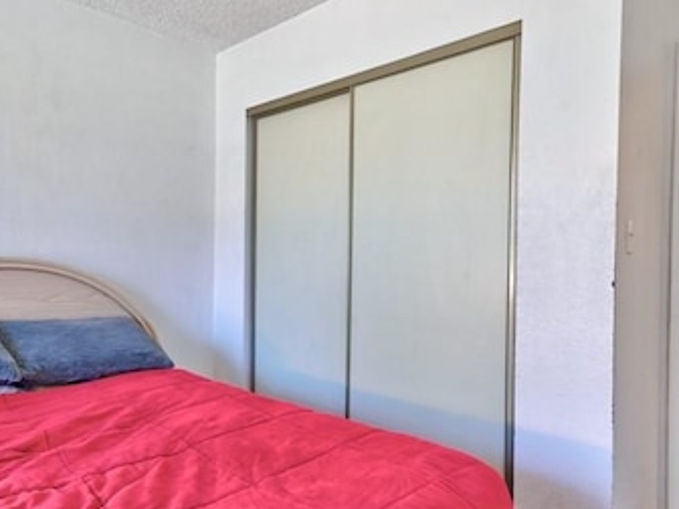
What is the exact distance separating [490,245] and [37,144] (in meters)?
2.12

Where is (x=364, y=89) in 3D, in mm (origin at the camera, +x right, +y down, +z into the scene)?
(101, -784, 2575)

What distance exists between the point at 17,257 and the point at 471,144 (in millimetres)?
2103

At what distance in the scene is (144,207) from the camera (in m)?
2.91

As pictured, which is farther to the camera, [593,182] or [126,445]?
[593,182]

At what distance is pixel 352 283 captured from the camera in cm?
263

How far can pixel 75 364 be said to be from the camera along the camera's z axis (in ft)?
6.84

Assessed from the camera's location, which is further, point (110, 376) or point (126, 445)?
point (110, 376)

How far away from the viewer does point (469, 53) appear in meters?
2.22

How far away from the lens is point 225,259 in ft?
10.7

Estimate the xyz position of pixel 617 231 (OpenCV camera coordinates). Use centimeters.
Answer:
(87, -7, 182)

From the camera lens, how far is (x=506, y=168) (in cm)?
212

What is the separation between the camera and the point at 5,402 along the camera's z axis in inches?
69.1

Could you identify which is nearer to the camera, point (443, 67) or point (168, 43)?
point (443, 67)

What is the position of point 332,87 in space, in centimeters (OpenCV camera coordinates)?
(-5, -84, 271)

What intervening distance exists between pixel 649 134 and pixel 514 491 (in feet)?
4.61

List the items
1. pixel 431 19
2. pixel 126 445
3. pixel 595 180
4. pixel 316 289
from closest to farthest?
pixel 126 445 < pixel 595 180 < pixel 431 19 < pixel 316 289

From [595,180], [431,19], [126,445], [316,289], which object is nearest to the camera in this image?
[126,445]

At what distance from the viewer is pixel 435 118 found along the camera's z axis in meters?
2.33

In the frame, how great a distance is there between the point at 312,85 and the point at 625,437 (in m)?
2.06

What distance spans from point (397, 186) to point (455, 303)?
1.93 feet

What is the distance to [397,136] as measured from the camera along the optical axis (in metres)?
2.45

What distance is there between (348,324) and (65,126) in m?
1.73
